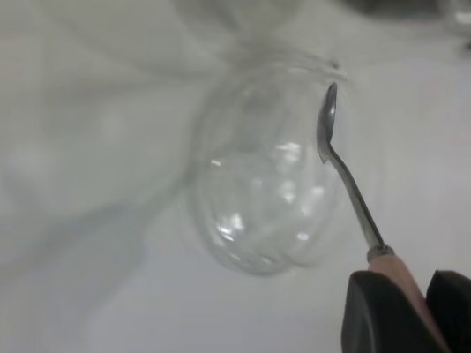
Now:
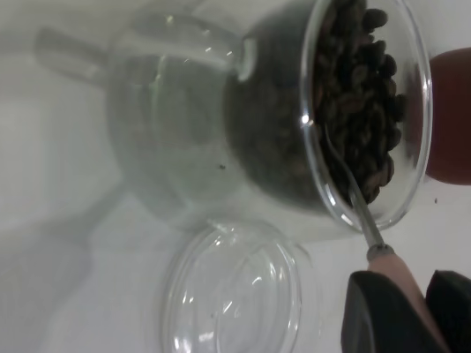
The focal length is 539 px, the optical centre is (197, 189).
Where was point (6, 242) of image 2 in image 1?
[3, 34]
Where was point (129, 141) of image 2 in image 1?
out of view
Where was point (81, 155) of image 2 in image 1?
out of view
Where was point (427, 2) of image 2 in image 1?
out of view
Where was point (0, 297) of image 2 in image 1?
out of view
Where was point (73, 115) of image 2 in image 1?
out of view
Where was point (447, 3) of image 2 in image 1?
out of view
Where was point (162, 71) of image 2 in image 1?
out of view
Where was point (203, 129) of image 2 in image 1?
out of view
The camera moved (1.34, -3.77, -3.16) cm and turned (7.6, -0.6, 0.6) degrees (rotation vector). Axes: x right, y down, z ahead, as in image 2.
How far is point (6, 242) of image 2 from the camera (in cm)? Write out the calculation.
In image 1: (3, 34)
Lens distortion: small
Without the rotation = (3, 34) rotated by (-7.6, 0.6, -0.6) degrees = (14, 111)
Disparity in y = 111 - 242 = -131 px
Pixels from centre = 111 - 189 = -78 px
Depth = (focal length * move down - pixels from centre * move ahead) / disparity = (539 * (-3.77) - (-78) * (-3.16)) / (-131) = (-2032.03 - 246.48) / (-131) = -2278.51 / (-131) = 17.4 cm
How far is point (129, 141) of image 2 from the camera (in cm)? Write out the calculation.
In image 1: out of view, so can't triangulate
Depth by eye ~ 21.0 cm
